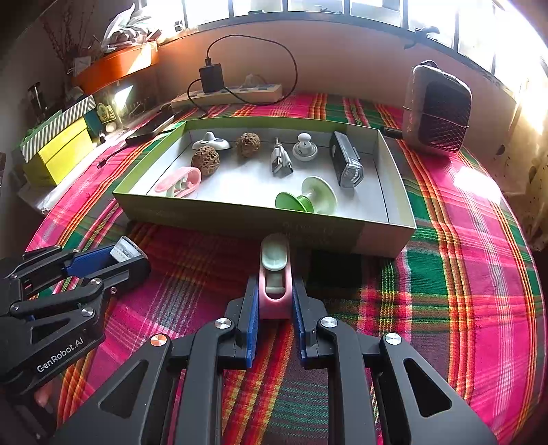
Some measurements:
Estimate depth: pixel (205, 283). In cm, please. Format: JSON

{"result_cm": 13.3}

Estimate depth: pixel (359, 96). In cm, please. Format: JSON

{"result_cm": 40.5}

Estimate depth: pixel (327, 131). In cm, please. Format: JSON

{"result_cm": 21.4}

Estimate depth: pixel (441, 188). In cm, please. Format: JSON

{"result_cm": 18.8}

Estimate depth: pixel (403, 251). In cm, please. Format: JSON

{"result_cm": 14.0}

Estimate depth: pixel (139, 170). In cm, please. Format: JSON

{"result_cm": 17.7}

